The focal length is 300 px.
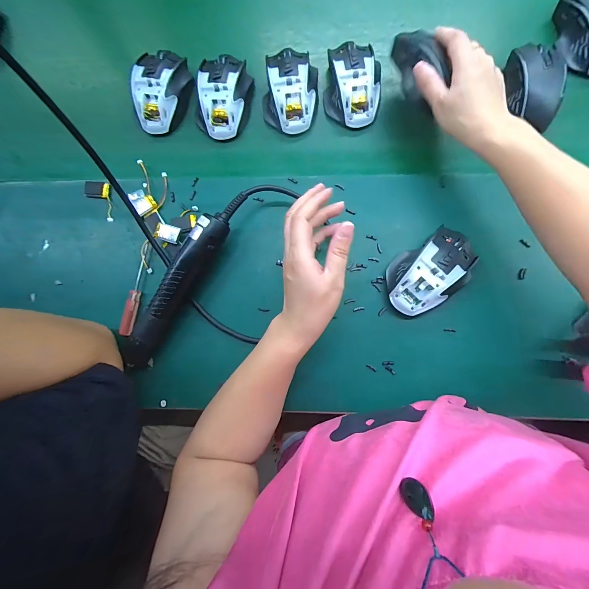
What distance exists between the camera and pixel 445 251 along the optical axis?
1.099 feet

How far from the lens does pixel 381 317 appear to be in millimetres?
366

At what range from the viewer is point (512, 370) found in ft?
1.177

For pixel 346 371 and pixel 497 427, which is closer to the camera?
pixel 497 427

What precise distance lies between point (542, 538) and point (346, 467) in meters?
0.114

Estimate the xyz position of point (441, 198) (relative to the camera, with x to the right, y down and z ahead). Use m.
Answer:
(0.191, -0.125, 0.387)

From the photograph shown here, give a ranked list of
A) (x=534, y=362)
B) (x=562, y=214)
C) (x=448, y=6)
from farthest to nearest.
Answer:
(x=448, y=6) → (x=534, y=362) → (x=562, y=214)

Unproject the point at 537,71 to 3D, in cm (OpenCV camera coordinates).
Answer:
(29.4, -27.1, 36.0)

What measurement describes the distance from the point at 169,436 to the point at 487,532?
45.2cm

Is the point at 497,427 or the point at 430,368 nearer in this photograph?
the point at 497,427

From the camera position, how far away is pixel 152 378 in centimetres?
35.6

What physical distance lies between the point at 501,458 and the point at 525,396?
0.182 m

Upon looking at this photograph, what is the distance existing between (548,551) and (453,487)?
0.177 feet

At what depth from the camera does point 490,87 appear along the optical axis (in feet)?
0.948

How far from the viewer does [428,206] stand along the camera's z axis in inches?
15.12

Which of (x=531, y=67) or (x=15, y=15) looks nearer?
(x=531, y=67)

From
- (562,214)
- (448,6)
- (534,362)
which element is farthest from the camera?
(448,6)

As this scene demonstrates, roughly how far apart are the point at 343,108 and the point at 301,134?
0.063 metres

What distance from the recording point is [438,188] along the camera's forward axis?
386mm

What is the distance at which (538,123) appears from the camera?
373mm

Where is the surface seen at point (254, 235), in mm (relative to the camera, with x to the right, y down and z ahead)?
(-55, -80, 399)

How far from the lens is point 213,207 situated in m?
0.382

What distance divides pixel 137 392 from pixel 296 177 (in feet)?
1.069
